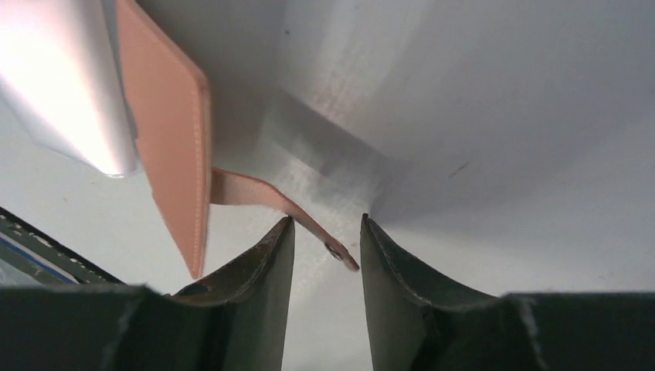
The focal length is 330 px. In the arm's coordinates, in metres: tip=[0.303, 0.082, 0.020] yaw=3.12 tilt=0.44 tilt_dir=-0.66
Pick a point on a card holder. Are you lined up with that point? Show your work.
Card holder: pixel (164, 80)
Where the gripper would land: (335, 208)
Offset right in the picture ≈ -0.044 m
Offset up in the picture ≈ 0.067 m
Picture right, in the arm's axes = (cos(yaw), sin(yaw)) = (cos(3.12), sin(3.12)) = (-1.000, 0.022)
Picture up, in the arm's axes = (-sin(yaw), cos(yaw)) = (-0.022, -1.000)
Move = offset right × picture right + offset up × picture up = -0.044 × (-1.000, 0.022) + 0.067 × (-0.022, -1.000) = (0.043, -0.068) m
New position = tip + move = (0.303, 0.082) + (0.043, -0.068) = (0.346, 0.014) m
Length of the move = √(0.043² + (-0.068)²) = 0.080 m
Lined up (within 0.02 m)? 0.080 ≥ 0.02, so no
